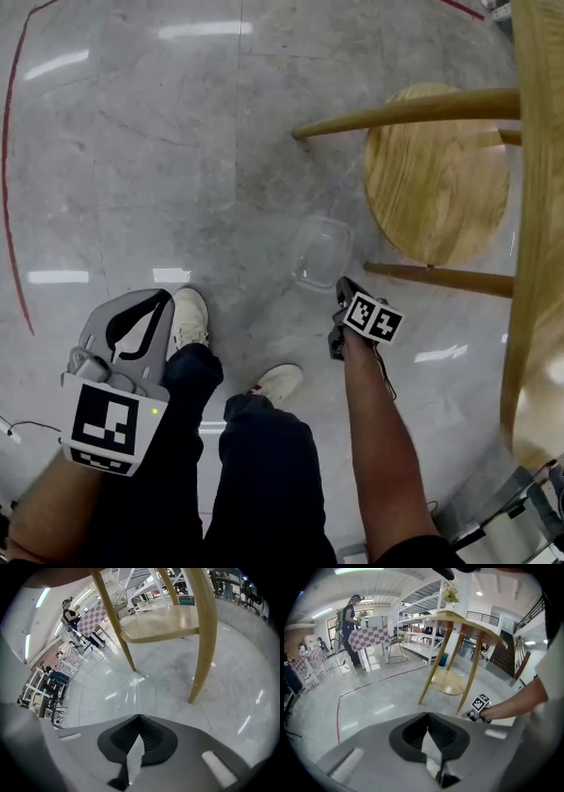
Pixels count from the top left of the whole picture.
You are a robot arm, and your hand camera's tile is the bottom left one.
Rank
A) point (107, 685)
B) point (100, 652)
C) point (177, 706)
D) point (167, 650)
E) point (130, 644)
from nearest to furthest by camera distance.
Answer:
1. point (177, 706)
2. point (167, 650)
3. point (107, 685)
4. point (130, 644)
5. point (100, 652)

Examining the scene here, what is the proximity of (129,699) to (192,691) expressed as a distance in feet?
1.097

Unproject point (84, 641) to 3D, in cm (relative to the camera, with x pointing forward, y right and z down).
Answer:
(387.3, -448.8, -325.4)

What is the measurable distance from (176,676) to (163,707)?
17.4 centimetres

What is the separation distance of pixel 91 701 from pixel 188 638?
1.096 meters

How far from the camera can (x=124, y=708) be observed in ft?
1.282

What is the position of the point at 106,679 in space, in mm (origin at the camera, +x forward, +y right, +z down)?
(631, -341, -19)

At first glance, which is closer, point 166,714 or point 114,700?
point 166,714

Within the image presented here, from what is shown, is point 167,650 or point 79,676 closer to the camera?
point 167,650

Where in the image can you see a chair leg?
(203,642)

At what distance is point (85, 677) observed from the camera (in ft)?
3.408

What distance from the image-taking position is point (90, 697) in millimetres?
655

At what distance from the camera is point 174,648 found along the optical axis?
16.45 inches

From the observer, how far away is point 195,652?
329 millimetres

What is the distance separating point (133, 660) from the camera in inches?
22.10

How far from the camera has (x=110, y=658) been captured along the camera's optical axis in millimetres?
823

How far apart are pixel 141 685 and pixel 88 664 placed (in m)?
1.550

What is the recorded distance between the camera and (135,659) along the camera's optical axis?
0.559m
